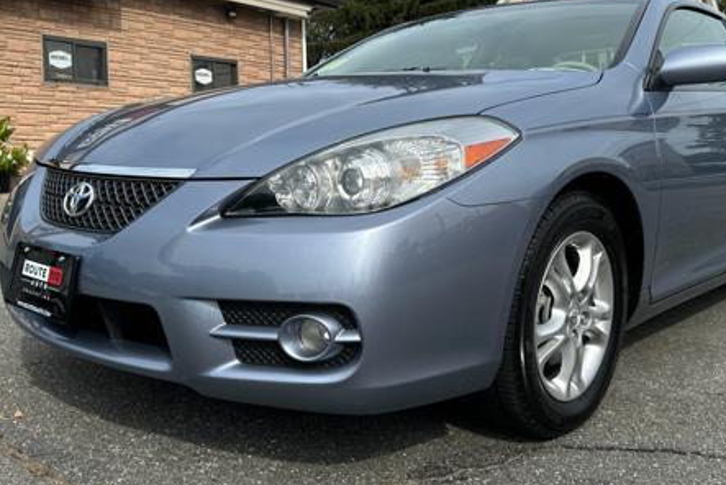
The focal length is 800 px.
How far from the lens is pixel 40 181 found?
8.32ft

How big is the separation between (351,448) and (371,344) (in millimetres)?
526

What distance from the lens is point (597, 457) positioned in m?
2.25

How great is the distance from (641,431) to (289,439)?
1.06 m

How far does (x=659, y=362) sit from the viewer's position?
122 inches

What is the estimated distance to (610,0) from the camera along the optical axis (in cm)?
326

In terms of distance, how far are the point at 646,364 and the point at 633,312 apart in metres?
0.48

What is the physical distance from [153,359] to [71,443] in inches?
17.2

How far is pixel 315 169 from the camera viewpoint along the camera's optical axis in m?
1.96

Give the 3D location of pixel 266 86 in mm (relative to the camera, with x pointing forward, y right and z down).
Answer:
(2889, -354, -573)

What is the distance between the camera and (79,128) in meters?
2.78

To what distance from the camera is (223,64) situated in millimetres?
12862

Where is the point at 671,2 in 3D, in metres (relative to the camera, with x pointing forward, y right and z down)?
(3.25, 1.27, -0.99)

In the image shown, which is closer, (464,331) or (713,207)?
(464,331)

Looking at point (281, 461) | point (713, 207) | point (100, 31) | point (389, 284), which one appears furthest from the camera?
point (100, 31)

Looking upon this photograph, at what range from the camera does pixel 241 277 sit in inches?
73.8

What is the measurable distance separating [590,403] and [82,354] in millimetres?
1484

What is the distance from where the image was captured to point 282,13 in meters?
13.4

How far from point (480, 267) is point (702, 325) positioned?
2161mm

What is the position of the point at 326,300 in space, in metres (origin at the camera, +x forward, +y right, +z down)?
(1.83, -0.08, 0.13)

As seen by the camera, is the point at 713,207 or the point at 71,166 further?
the point at 713,207

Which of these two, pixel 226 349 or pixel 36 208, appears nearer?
pixel 226 349

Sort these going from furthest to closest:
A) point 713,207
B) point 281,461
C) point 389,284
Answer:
point 713,207 > point 281,461 > point 389,284
